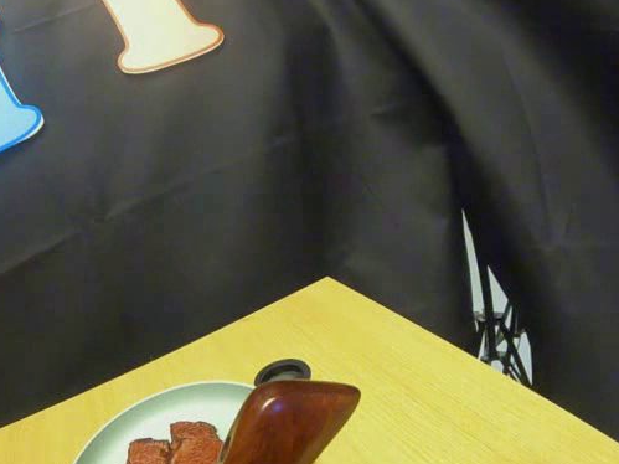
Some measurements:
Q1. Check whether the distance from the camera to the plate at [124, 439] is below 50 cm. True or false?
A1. true

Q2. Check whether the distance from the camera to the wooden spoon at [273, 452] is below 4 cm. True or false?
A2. false

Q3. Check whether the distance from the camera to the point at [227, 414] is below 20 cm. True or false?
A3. false

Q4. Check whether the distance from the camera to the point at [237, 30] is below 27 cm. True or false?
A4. false

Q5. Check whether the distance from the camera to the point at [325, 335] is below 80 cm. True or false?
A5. true

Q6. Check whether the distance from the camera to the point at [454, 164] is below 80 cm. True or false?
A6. true

